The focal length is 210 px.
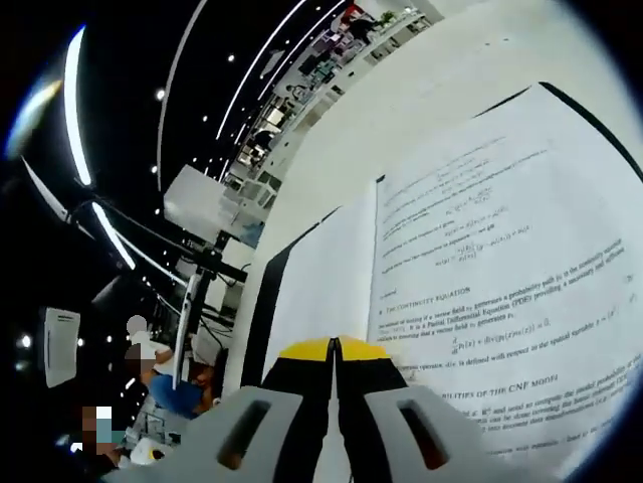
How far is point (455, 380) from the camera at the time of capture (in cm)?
6.3

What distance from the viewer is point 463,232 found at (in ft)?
0.30

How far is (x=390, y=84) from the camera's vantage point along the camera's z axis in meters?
0.33

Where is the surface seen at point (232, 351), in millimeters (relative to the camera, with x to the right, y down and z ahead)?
(-216, 233, 392)

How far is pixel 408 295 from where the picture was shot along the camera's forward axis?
4.21 inches

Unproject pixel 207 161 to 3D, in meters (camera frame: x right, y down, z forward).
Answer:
(-3.134, -2.158, 4.447)

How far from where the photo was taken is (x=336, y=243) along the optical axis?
0.20 metres

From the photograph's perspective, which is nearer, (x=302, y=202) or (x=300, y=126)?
(x=302, y=202)

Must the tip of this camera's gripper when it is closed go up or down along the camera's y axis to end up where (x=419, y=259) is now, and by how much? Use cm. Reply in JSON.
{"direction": "up", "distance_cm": 5.5}

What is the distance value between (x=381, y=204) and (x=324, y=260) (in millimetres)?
83

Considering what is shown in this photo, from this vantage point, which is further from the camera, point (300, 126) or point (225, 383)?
point (300, 126)

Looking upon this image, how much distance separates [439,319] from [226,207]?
4.17 m

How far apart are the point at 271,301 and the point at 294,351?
0.758 ft

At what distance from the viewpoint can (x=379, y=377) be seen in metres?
0.07

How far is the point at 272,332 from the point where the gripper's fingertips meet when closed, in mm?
156

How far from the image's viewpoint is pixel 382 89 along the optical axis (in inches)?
13.95

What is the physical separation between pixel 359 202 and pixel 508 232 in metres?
0.14

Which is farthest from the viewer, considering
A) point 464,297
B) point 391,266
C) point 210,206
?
point 210,206

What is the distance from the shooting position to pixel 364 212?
0.18 m

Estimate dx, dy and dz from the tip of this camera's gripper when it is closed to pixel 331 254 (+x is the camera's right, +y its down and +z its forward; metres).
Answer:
(-0.003, -0.054, 0.080)

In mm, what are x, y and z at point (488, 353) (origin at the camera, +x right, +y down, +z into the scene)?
(62, 42, 58)

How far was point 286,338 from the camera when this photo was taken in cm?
21.1

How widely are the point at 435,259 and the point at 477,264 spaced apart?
2.5cm

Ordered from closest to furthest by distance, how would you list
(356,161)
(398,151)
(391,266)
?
(391,266), (398,151), (356,161)

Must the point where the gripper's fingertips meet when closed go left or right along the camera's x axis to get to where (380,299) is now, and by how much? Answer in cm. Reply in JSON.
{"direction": "right", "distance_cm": 2.6}

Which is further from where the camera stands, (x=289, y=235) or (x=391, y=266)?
(x=289, y=235)

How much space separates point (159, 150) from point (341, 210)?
398.9 cm
